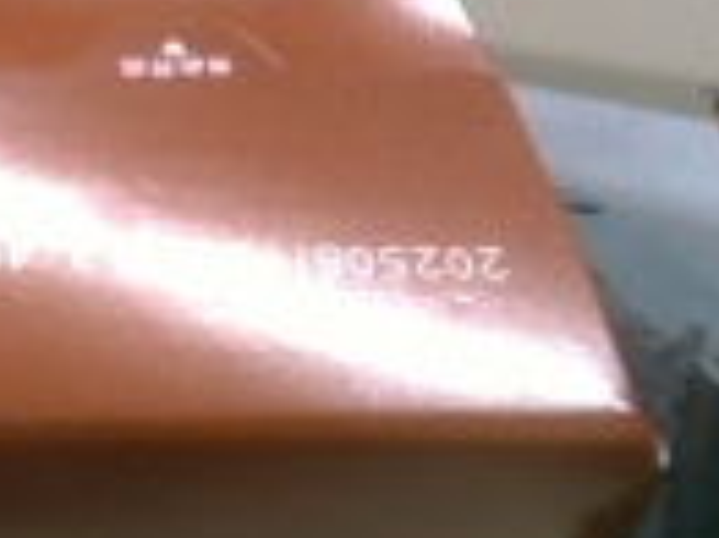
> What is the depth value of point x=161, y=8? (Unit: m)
It's 0.106 meters away.
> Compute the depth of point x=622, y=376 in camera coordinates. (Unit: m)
Around 0.081 meters.
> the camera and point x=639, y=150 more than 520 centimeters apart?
No.
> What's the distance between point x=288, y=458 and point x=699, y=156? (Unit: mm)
I get 2324 millimeters.
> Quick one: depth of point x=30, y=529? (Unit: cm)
Approximately 7.5 centimeters.
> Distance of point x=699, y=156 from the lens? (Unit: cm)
Around 231.4 centimeters.
